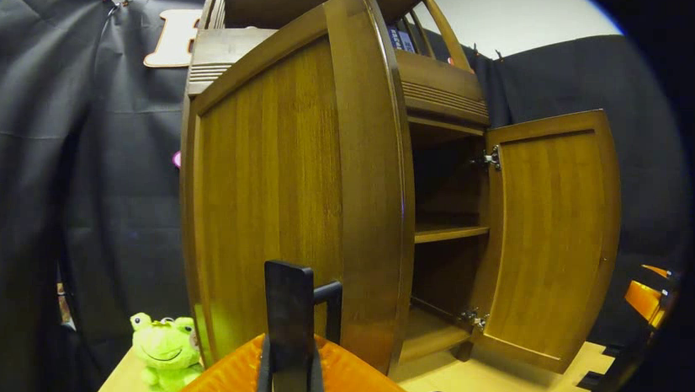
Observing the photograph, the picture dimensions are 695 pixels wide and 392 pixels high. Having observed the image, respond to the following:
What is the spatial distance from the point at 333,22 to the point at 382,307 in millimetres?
204

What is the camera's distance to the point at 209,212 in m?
0.274

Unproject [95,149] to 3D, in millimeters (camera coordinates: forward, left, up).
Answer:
(461, 638, 160)

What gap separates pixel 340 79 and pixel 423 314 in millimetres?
718

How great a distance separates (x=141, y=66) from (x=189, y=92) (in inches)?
22.34

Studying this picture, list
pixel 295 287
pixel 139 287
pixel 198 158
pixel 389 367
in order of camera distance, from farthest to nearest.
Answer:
pixel 139 287, pixel 198 158, pixel 389 367, pixel 295 287

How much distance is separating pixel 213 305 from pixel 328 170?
0.256 m

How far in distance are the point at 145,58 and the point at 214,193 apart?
73.4cm

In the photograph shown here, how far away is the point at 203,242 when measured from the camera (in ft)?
0.939

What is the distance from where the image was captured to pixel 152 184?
583mm

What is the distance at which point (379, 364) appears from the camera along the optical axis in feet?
0.417

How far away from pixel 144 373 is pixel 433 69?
0.882 m

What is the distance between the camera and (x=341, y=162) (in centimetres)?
15.0

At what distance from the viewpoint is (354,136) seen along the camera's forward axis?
0.145 metres

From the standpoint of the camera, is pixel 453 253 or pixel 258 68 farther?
pixel 453 253

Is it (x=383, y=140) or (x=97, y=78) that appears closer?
(x=383, y=140)

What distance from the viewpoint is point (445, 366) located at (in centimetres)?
48.4

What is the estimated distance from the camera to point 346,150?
148 mm

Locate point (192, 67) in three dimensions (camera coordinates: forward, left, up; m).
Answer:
(0.291, 0.202, 0.213)

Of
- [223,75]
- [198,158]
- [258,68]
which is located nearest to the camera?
[258,68]

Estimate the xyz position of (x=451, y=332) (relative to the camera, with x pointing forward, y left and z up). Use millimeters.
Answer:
(539, -271, -356)

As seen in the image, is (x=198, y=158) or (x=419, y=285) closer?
(x=198, y=158)

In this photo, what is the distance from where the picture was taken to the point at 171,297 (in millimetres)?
587
